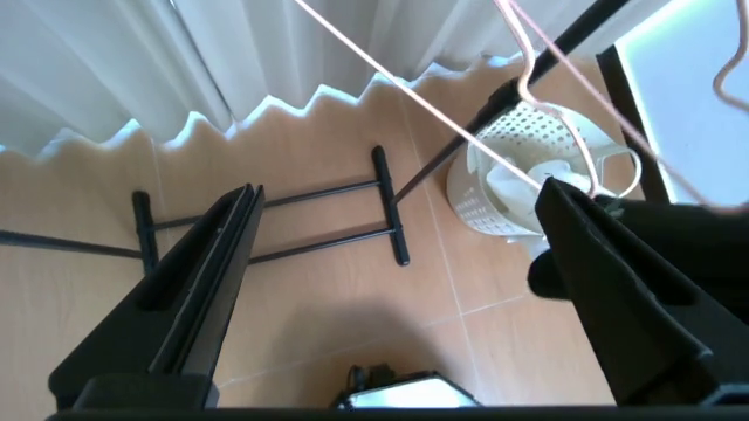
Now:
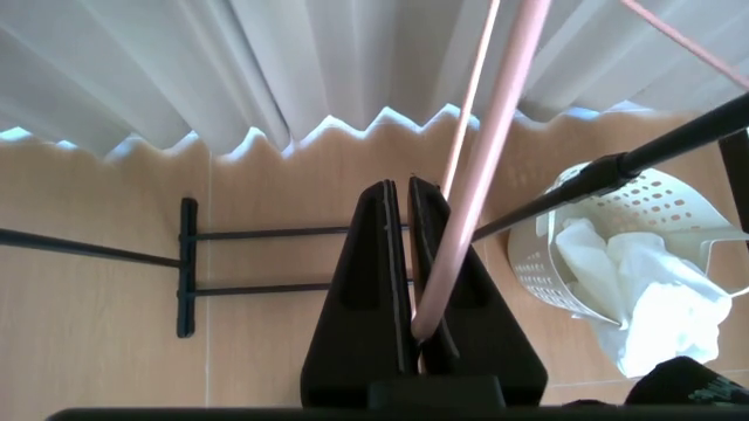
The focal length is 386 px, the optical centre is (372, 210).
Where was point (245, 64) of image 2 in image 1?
[184, 47]
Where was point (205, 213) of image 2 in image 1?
[158, 202]
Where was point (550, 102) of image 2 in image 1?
[464, 52]
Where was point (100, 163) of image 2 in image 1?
[31, 163]
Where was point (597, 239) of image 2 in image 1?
[519, 172]
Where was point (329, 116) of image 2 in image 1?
[268, 96]
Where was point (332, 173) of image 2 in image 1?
[278, 147]
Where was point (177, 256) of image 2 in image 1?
[138, 248]
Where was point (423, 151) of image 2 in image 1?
[360, 120]
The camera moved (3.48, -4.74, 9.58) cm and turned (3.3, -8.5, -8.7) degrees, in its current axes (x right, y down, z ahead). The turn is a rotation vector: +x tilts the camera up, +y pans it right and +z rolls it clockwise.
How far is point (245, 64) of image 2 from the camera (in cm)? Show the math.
In image 1: (184, 47)
Lens distortion: small
Corrected for the turn = (184, 47) rotated by (-3.3, 8.5, 8.7) degrees = (276, 60)
Disparity in x = 276 - 245 = 31 px
Pixels from centre = 276 - 372 = -96 px
Depth = (focal length · move right - pixels from centre · move ahead) / disparity = (386 · 3.48 - (-96) · 9.58) / 31 = (1343.28 - (-919.68)) / 31 = 2262.96 / 31 = 73.0 cm
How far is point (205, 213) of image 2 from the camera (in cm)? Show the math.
In image 1: (158, 202)
Lens distortion: small
Corrected for the turn = (158, 202) rotated by (-3.3, 8.5, 8.7) degrees = (229, 198)
Disparity in x = 229 - 205 = 24 px
Pixels from centre = 229 - 372 = -143 px
Depth = (focal length · move right - pixels from centre · move ahead) / disparity = (386 · 3.48 - (-143) · 9.58) / 24 = (1343.28 - (-1369.94)) / 24 = 2713.22 / 24 = 113.1 cm
